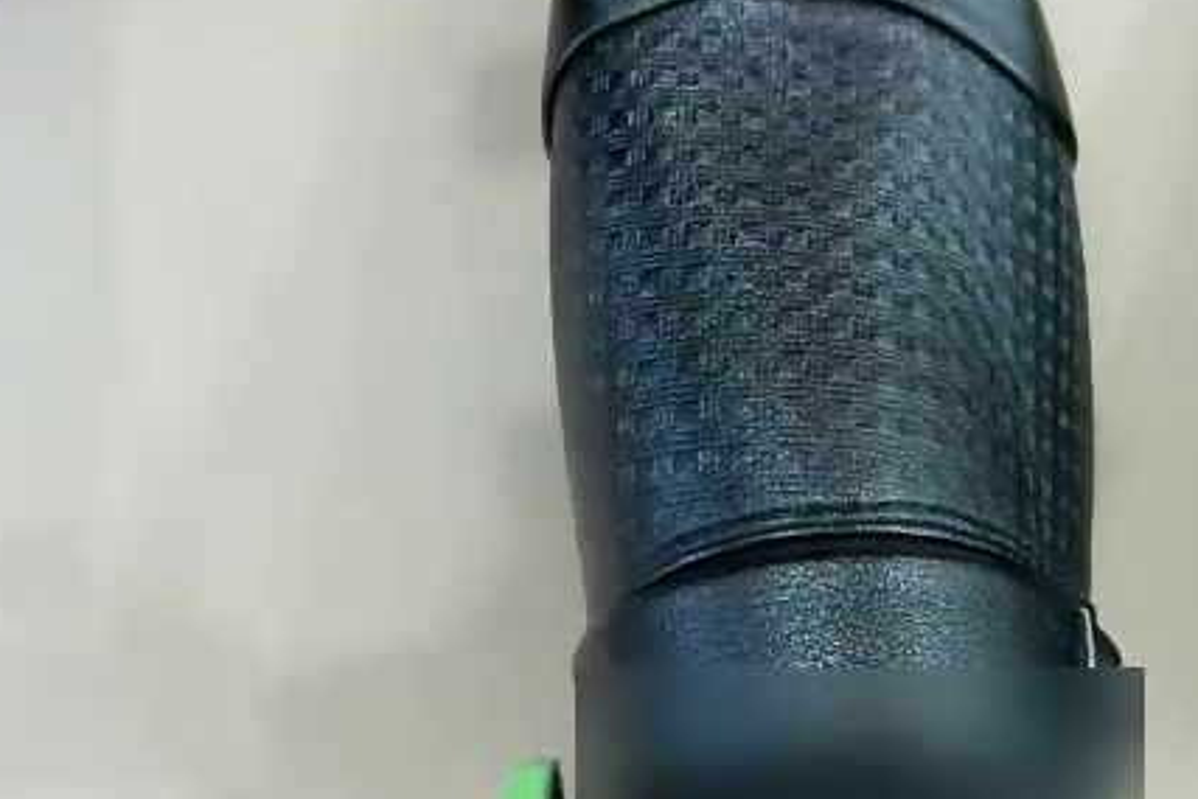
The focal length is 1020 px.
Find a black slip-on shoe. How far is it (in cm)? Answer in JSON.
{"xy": [823, 321], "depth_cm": 11.6}
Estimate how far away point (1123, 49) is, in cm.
16.0
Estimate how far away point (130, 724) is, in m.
0.202
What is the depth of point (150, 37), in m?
0.158
